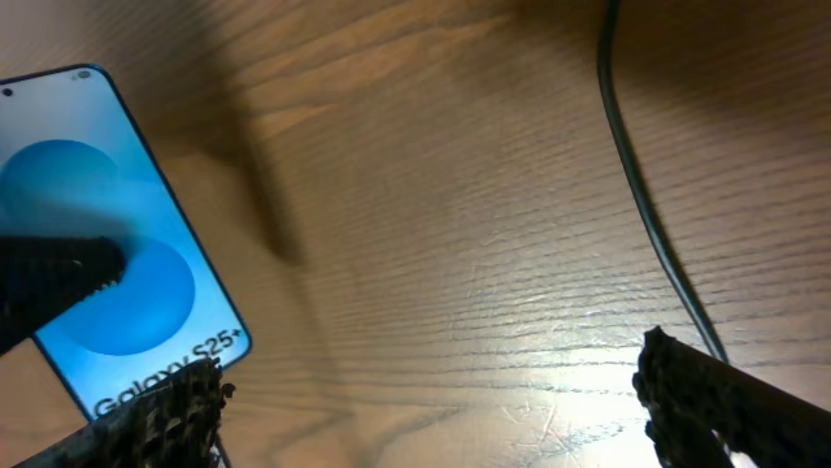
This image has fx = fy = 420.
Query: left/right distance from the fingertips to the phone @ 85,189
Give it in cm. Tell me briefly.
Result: Roughly 14.1 centimeters to the left for the phone @ 85,189.
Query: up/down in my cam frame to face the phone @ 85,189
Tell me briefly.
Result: Should be up.
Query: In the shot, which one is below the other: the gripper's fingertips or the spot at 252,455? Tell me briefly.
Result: In the shot, the spot at 252,455 is below the gripper's fingertips.
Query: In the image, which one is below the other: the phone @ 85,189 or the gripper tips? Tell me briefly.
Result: The gripper tips appear below the phone @ 85,189 in the image.
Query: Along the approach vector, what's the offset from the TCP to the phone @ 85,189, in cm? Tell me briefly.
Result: 9.8 centimeters or so.
